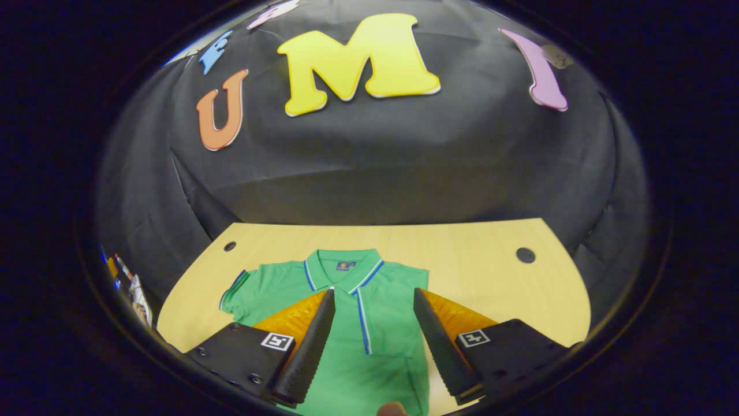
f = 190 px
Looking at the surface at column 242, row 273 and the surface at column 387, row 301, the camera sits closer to the surface at column 387, row 301.
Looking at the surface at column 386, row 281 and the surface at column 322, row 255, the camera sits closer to the surface at column 386, row 281.
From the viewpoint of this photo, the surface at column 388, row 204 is 17.5 inches away.
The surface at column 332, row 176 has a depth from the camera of 16.4 inches.
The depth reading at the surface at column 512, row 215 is 15.8 inches.
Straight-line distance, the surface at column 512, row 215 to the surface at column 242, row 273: 28.4 inches.
